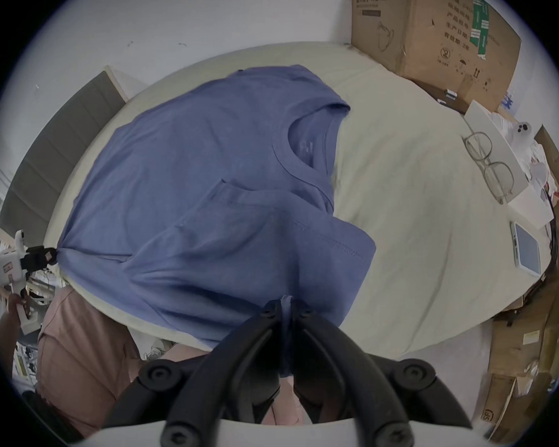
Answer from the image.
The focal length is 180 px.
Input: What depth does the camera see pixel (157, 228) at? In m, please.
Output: Roughly 0.18 meters
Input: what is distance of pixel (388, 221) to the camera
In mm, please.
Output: Roughly 145 millimeters
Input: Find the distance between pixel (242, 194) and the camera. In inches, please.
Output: Roughly 7 inches
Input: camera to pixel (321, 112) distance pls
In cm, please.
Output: Roughly 21 centimeters
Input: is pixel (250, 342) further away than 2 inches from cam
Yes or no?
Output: Yes
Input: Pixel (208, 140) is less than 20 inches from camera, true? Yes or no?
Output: Yes
